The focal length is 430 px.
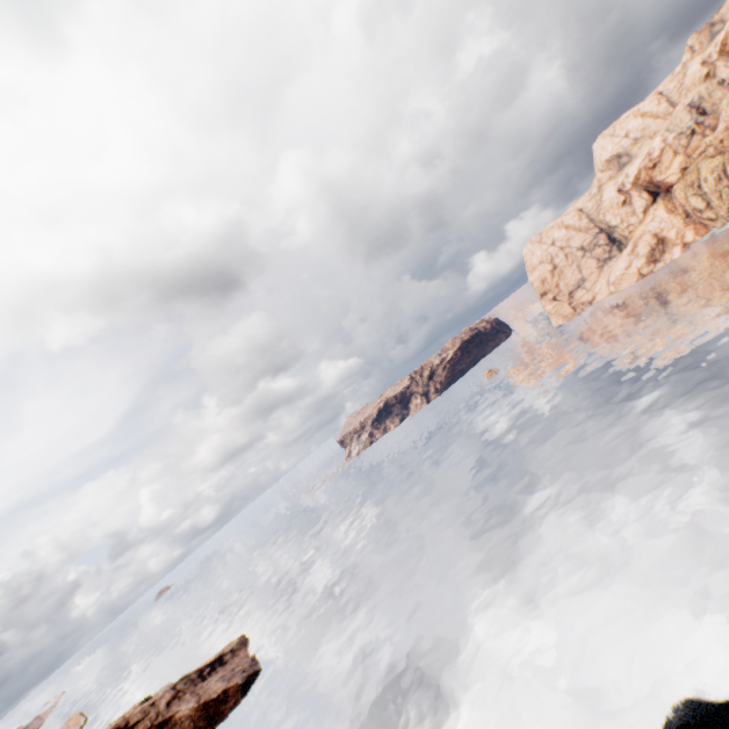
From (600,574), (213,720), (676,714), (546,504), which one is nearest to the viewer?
(676,714)

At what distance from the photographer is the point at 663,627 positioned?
28557mm

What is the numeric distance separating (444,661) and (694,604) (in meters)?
22.5

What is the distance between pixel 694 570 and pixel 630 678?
30.3 ft

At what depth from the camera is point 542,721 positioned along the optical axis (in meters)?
28.7

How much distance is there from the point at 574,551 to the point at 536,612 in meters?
7.33

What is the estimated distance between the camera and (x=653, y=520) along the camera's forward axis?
3763cm

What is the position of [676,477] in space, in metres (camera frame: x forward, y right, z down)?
(40.42, 29.63, 10.79)

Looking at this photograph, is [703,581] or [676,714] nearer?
[676,714]

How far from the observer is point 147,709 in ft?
212

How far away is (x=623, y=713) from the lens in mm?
25572

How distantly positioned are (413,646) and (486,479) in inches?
1252

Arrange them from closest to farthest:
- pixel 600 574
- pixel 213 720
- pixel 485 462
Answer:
pixel 600 574 < pixel 213 720 < pixel 485 462

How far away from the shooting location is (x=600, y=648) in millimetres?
30457

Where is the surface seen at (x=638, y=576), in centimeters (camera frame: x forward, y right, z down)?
(3359, 2176, 1687)

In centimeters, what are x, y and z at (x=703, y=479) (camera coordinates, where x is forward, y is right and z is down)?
(3771, 3008, 1032)

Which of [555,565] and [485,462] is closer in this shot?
[555,565]

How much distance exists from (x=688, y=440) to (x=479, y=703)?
32.5 meters

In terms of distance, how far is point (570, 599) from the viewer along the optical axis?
119ft

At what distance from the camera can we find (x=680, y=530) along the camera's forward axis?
114 ft

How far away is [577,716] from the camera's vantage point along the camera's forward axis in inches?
1077

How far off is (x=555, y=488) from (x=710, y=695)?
31.2m

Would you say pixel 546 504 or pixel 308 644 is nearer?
pixel 546 504
